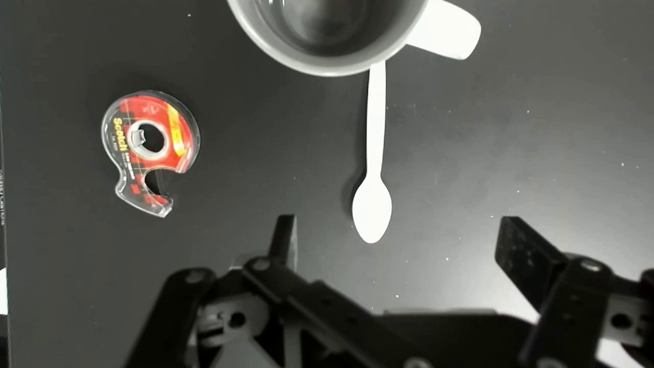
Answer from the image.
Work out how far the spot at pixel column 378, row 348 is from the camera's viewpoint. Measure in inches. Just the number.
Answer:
2.9
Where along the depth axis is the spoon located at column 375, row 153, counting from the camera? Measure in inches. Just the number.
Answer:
11.5
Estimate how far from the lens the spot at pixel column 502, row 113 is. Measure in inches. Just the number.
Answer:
11.3
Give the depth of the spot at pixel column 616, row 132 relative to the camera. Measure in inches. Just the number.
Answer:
11.6
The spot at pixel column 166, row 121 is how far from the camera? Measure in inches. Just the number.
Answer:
10.5
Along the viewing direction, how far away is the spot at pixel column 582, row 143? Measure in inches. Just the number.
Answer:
11.7
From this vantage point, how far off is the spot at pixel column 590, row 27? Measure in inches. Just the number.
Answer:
10.6
